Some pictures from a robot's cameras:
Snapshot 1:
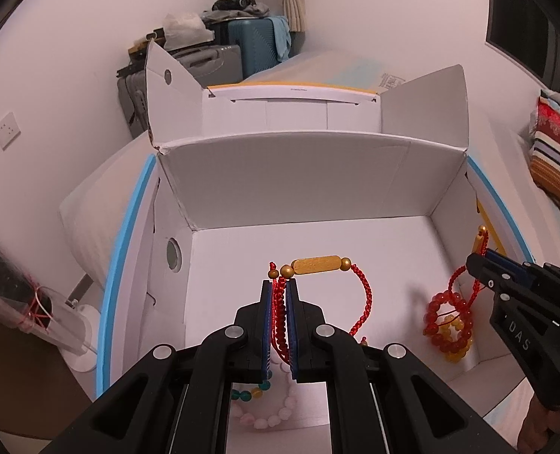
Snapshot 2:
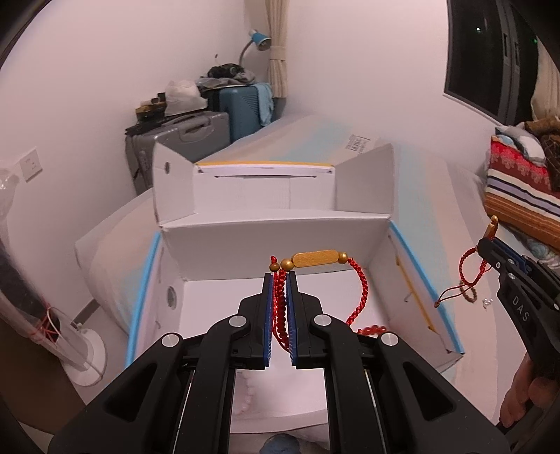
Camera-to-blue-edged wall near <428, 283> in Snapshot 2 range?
I'd say 21.3 cm.
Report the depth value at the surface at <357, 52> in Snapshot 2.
Estimated at 85.3 cm.
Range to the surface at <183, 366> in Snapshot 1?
Approximately 6.2 cm.
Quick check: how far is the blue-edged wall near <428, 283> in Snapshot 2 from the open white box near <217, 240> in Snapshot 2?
It comes to 28.1 cm.
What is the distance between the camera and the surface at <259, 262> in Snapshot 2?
About 32.3 cm from the camera.
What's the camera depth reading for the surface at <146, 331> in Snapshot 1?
Looks like 12.8 cm.
